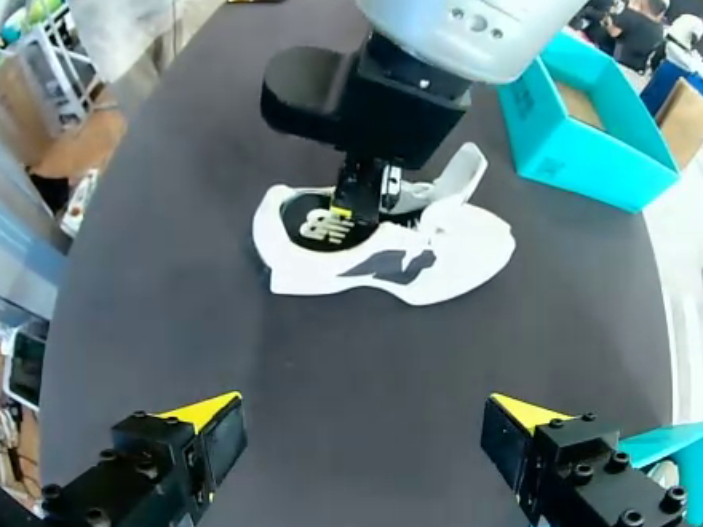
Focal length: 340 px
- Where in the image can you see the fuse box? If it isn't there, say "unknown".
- unknown
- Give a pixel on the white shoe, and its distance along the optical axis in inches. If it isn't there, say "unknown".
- (448, 261), 13.5 inches
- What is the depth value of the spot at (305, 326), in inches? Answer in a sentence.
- From where the picture was taken, the spot at (305, 326) is about 14.0 inches away.
